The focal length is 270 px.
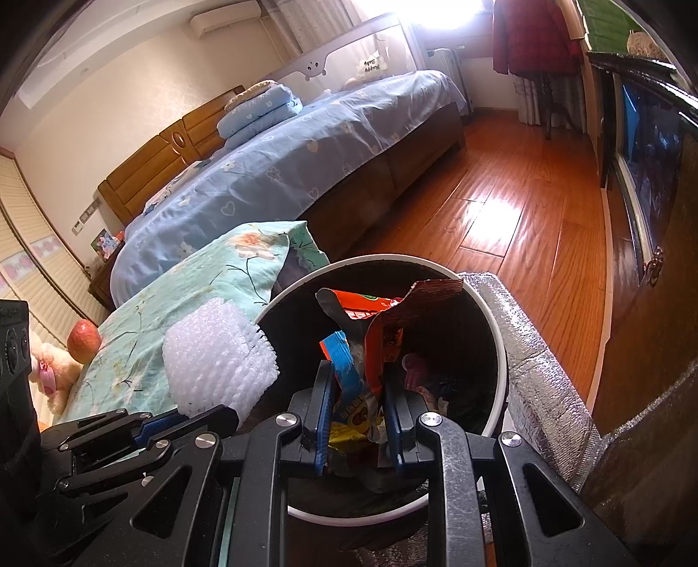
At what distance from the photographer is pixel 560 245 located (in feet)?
2.240

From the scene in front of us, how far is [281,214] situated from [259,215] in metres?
0.065

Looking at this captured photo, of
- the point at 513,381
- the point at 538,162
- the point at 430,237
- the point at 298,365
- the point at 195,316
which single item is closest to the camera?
the point at 195,316

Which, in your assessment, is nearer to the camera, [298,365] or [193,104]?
[298,365]

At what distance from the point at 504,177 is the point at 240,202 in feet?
3.689

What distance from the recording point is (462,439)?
0.225 feet

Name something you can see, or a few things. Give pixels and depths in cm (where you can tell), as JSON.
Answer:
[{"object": "bin", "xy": [454, 334], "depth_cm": 20.7}, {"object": "red apple", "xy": [84, 340]}, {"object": "plush toy", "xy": [50, 371]}, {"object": "blue bed", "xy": [284, 161], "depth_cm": 64.0}]

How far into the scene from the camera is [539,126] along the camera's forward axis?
1.296 m

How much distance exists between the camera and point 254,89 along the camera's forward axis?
124.7cm

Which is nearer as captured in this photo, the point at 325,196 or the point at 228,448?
the point at 228,448

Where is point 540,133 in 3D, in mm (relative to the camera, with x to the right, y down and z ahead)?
(1260, -1129, 1229)

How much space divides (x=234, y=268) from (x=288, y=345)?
4.71 inches

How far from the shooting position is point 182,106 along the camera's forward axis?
1696mm

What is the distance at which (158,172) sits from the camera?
175.3cm

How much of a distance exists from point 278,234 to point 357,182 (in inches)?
23.60

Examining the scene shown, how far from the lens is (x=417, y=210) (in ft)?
3.483

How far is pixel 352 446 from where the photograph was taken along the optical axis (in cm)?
20.9

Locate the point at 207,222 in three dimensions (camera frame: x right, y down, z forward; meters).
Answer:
(-0.350, -0.184, 0.553)
